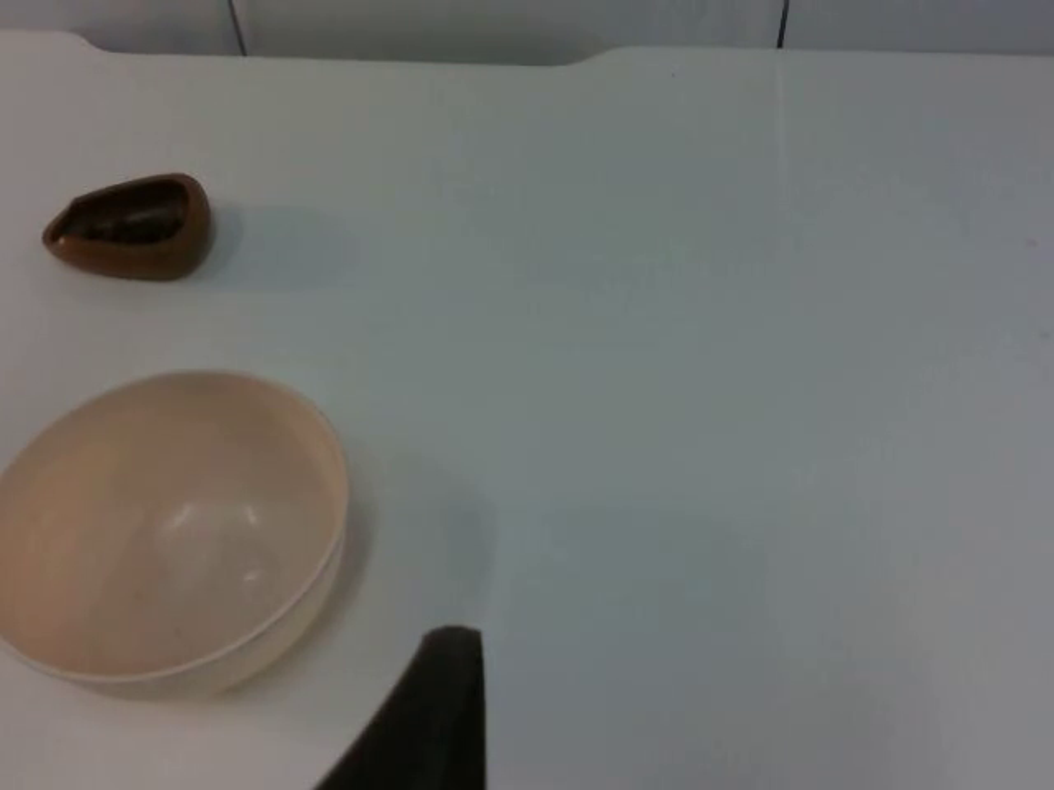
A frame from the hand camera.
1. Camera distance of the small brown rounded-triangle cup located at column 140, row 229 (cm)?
About 59.7 centimetres
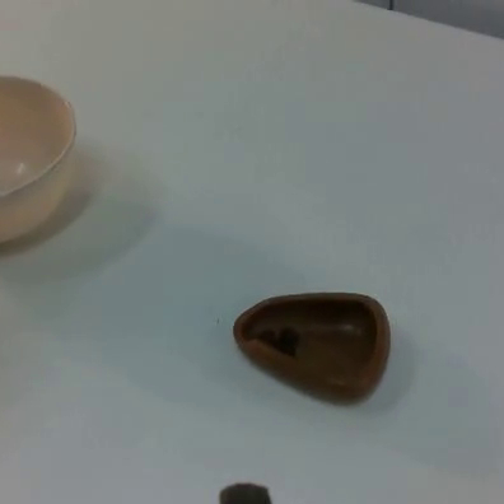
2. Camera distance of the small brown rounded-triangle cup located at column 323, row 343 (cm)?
About 48.2 centimetres
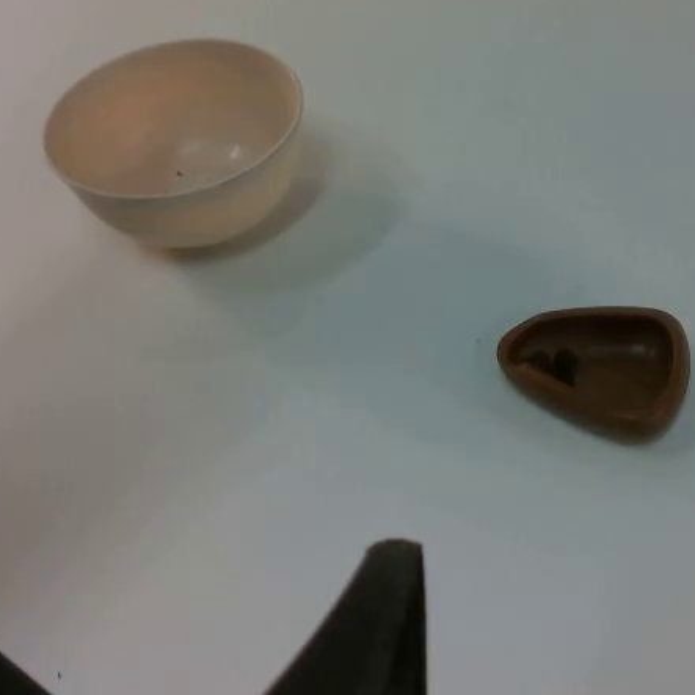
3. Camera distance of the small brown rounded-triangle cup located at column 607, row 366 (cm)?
About 48.4 centimetres
